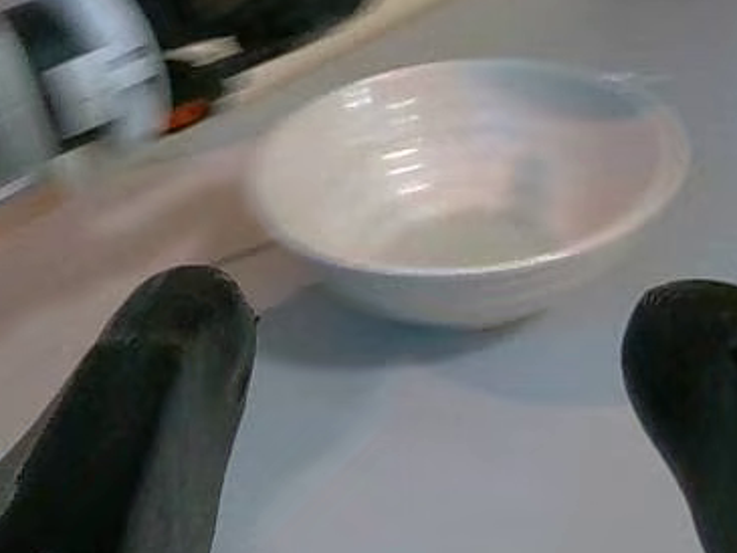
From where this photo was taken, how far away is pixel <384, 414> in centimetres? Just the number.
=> 27.8
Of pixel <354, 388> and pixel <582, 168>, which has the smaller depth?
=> pixel <354, 388>
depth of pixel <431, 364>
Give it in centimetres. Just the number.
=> 29.4
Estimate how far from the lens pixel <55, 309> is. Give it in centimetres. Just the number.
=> 35.6
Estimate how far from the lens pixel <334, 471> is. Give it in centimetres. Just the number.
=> 26.2
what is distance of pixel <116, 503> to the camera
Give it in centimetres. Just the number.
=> 6.2
